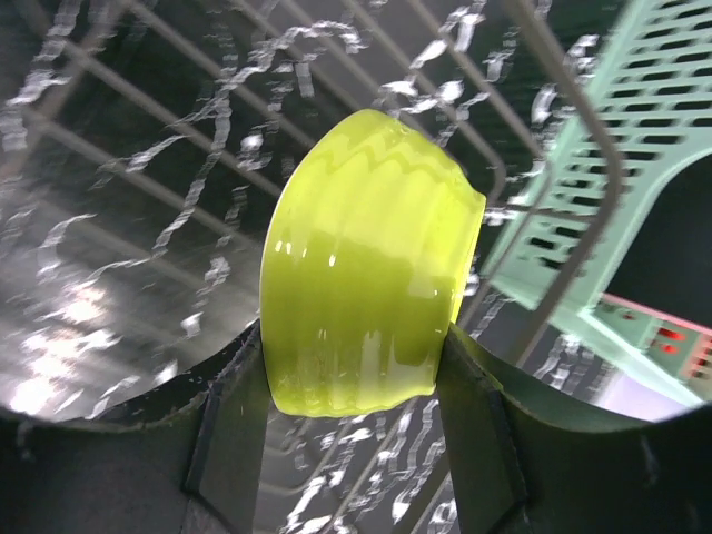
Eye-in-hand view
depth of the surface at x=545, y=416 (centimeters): 7
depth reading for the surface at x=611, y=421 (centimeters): 7
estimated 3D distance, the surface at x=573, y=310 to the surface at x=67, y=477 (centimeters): 27
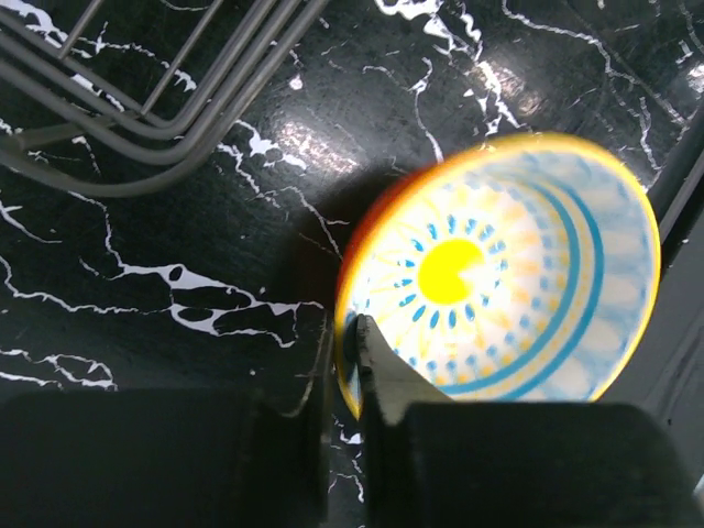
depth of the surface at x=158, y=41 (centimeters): 17
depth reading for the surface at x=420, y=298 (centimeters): 18
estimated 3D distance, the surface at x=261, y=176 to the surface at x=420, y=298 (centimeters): 9
